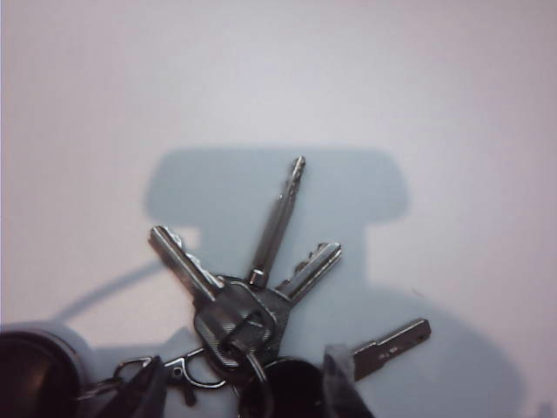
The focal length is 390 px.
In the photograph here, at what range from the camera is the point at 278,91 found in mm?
139

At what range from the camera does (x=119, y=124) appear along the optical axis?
0.428 ft

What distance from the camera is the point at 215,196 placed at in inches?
5.17

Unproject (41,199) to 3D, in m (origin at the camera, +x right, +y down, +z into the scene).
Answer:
(-0.076, -0.002, 0.124)

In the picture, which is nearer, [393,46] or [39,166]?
[39,166]

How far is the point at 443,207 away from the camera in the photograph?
0.463 ft

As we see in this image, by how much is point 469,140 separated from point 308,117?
0.197ft

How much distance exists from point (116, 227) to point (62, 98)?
4.6 centimetres

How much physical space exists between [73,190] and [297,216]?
72mm

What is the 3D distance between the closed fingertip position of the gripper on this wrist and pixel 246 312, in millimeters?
27

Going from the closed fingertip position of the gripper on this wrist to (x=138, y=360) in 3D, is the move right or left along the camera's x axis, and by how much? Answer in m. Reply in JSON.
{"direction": "left", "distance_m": 0.035}

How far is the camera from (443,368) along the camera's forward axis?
0.440 feet

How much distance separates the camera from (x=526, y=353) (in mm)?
138

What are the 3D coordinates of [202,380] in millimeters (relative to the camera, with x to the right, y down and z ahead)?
(-25, 54, 124)

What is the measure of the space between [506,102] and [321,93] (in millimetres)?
71

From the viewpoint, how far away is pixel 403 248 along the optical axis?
0.451 ft

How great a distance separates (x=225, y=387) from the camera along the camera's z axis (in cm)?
8.1

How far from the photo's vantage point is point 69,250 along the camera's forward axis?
0.124m

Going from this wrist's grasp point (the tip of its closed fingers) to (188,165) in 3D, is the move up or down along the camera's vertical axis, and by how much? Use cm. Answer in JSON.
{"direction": "up", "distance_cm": 5.1}

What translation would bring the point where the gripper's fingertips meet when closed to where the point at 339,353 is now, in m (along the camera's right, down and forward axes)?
(0.027, 0.010, 0.034)

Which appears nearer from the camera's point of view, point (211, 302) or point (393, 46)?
point (211, 302)

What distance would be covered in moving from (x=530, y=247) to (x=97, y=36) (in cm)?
16.7

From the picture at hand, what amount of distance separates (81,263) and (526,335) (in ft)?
0.496

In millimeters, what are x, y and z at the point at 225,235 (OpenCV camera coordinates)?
(-19, 9, 130)
